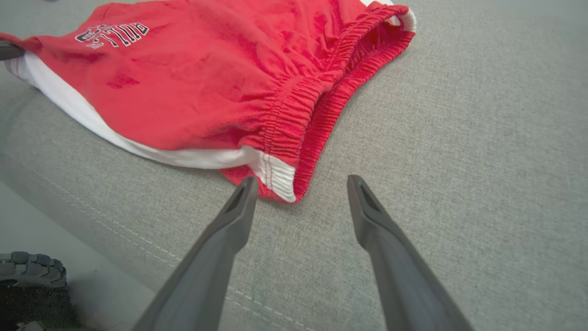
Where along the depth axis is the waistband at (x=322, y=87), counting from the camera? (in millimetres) Roughly 123 millimetres.
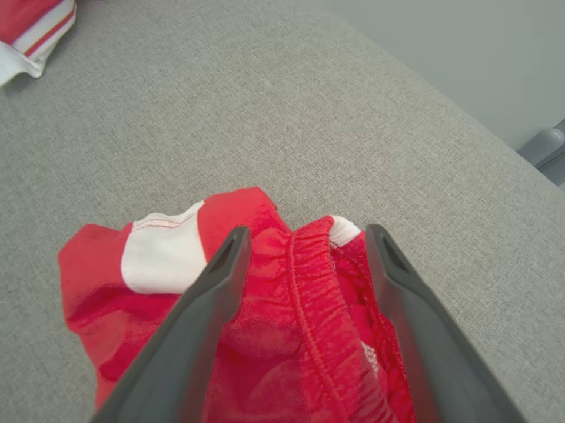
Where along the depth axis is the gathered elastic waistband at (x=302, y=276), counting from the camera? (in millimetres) Roughly 108 millimetres.
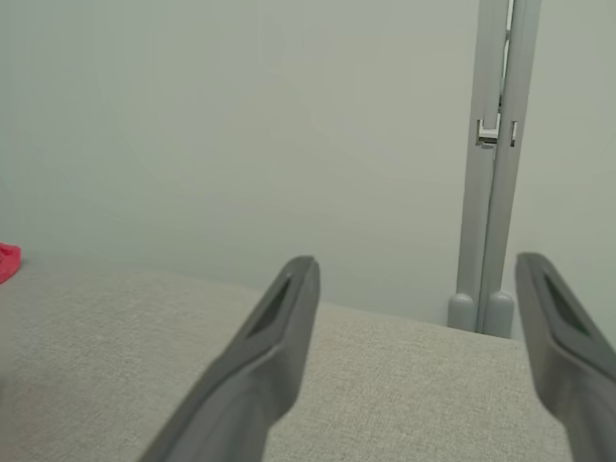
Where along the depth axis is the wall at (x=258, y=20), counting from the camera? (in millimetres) Roughly 688 millimetres.
